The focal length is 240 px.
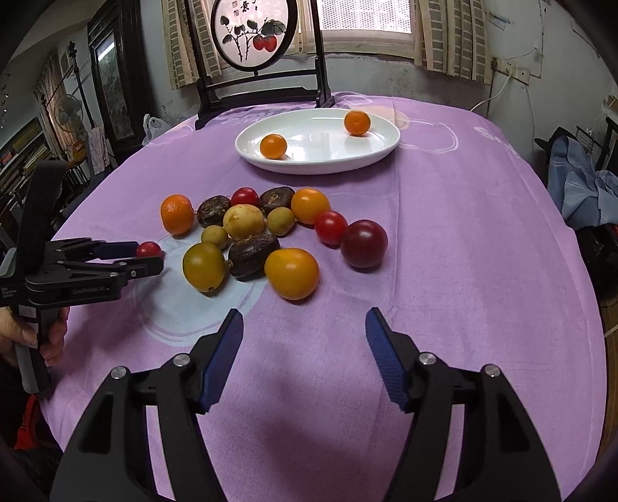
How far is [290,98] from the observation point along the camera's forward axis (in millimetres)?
496

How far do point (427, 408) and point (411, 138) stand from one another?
39.6 cm

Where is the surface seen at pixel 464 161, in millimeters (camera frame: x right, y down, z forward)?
(239, -138, 281)

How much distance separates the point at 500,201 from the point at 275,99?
1.774 ft

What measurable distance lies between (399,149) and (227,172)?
0.26 meters

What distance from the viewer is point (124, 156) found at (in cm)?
137.0

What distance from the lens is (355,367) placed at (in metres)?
0.14

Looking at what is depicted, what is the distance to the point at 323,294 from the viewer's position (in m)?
0.18

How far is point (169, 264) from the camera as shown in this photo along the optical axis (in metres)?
0.22

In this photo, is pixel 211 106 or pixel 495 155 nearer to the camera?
pixel 495 155

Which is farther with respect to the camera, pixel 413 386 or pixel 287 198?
pixel 287 198

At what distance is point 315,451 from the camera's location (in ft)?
0.34

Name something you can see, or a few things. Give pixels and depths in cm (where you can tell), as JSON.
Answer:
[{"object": "yellow-orange fruit", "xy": [292, 273], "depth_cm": 16.2}, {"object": "white oval dish", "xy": [317, 167], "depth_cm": 25.7}, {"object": "dark stand", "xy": [254, 34]}]

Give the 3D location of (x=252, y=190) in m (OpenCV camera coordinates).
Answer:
(-0.057, -0.066, 0.245)

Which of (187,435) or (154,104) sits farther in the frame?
(154,104)

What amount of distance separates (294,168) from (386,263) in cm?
15.0

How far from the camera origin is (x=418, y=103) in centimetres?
46.5

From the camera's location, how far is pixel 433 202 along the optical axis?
0.23 meters
